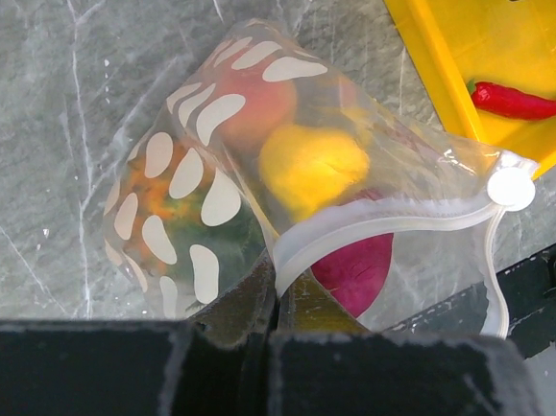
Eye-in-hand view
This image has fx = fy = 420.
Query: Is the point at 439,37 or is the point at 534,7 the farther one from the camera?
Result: The point at 534,7
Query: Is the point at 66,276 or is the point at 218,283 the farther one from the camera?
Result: The point at 66,276
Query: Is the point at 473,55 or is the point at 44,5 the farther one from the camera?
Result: The point at 473,55
